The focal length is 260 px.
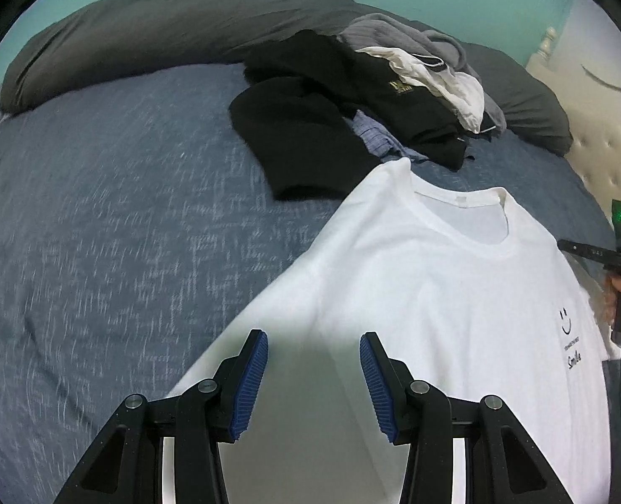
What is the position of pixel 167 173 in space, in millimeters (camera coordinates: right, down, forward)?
(-122, -68, 191)

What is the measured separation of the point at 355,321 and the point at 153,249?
5.37 inches

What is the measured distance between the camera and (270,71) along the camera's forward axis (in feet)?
0.923

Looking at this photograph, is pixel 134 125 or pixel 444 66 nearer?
pixel 134 125

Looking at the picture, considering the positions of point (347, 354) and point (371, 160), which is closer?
point (347, 354)

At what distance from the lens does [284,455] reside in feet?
0.323

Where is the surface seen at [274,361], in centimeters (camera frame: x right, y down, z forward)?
(-1.9, 5.6, 12.4)

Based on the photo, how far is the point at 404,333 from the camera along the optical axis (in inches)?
5.64

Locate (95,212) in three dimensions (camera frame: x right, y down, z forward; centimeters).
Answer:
(-17.2, -3.5, 15.5)

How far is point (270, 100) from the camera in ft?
0.804

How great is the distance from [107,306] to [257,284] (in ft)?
0.323

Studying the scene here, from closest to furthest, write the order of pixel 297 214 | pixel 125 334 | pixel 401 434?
pixel 401 434, pixel 125 334, pixel 297 214

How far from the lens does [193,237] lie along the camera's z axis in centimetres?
16.2

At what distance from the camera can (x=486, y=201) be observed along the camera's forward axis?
0.271 metres

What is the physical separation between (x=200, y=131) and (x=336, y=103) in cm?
17.2

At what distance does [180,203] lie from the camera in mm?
175

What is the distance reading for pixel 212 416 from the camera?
6.2 centimetres

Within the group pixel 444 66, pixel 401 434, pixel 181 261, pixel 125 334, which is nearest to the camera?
pixel 401 434

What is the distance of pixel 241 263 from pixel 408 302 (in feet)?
0.357

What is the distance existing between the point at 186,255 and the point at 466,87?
1.676 feet

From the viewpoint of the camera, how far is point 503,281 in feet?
0.642

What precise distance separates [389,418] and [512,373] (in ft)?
0.528

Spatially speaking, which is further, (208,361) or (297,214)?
(297,214)
